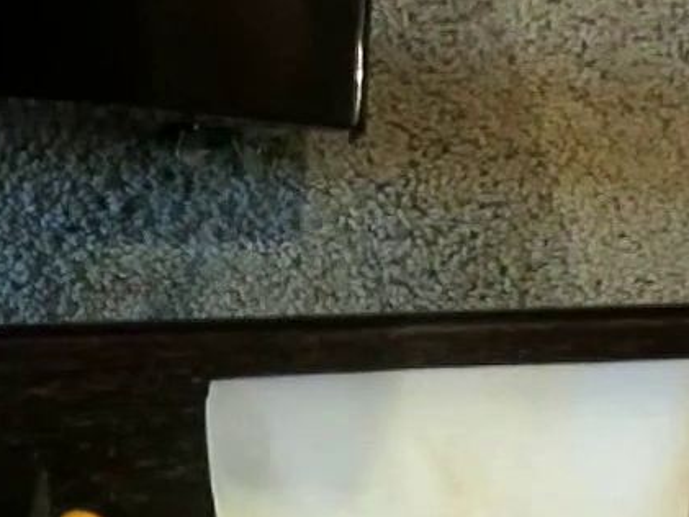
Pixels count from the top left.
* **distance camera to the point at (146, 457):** 265 millimetres
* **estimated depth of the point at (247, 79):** 572 millimetres
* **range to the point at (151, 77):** 551 millimetres
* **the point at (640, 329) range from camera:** 294 millimetres
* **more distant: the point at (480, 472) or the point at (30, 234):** the point at (30, 234)
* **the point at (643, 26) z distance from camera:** 738 millimetres
